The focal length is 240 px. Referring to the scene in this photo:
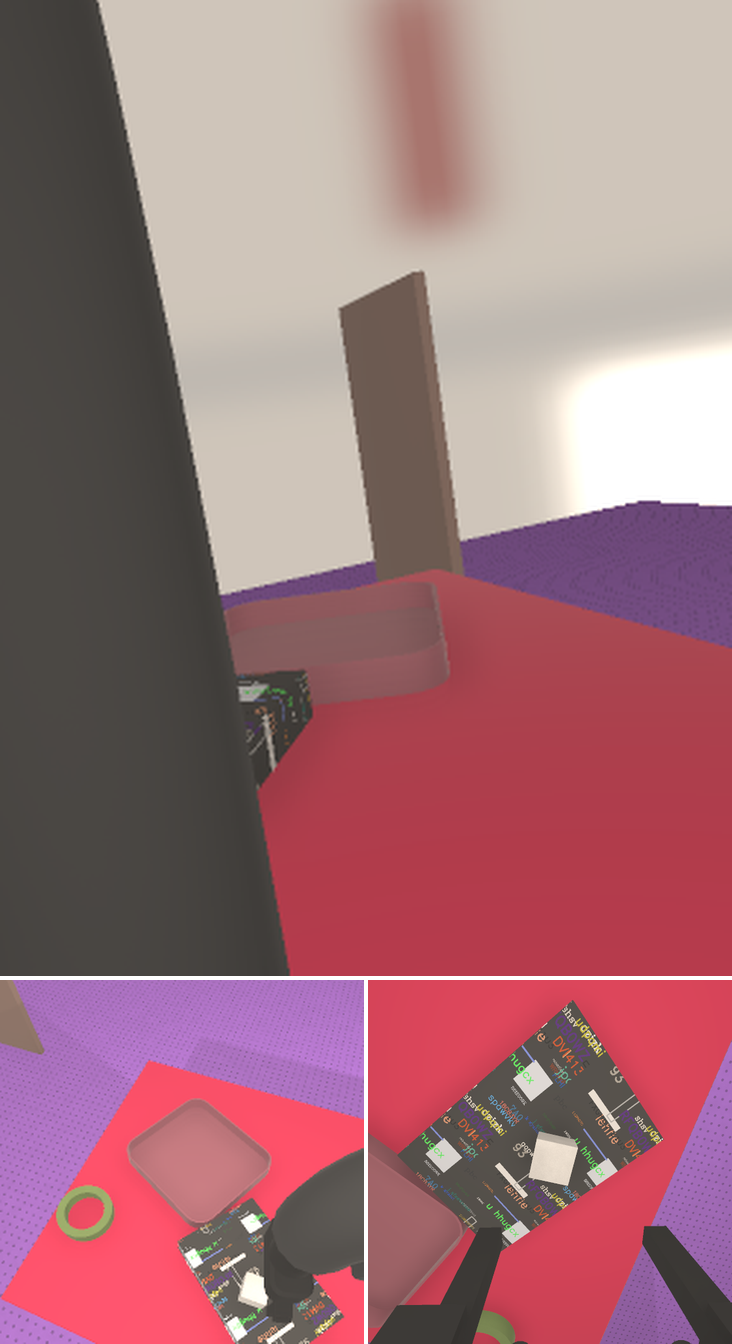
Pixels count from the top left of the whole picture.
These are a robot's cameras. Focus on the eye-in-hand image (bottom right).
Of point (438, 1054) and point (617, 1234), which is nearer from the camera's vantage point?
point (438, 1054)

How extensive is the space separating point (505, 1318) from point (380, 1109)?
1.155 feet

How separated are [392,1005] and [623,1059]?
0.839ft

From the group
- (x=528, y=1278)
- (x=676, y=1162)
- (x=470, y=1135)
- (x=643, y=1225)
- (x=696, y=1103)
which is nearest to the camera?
(x=470, y=1135)

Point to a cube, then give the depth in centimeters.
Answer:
(553, 1158), 22.4 centimeters

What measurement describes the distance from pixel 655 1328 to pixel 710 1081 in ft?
5.875

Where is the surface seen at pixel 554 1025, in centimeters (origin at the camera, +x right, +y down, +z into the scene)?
(0.5, -13.0, 22.6)

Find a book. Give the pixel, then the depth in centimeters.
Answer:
[509,1122], 25.3 centimeters

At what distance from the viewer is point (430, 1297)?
36.8 centimetres

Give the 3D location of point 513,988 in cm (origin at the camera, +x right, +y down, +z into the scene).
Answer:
(-3.8, -18.1, 24.8)

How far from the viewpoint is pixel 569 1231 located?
1.090 ft

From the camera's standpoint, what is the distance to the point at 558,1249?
1.119ft

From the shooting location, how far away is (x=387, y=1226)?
0.328 m

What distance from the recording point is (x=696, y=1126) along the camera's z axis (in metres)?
1.154

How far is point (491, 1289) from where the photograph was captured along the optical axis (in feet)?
1.190

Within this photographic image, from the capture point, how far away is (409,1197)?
0.315 metres

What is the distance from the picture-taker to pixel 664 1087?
0.904 feet

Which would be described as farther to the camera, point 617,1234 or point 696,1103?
point 617,1234
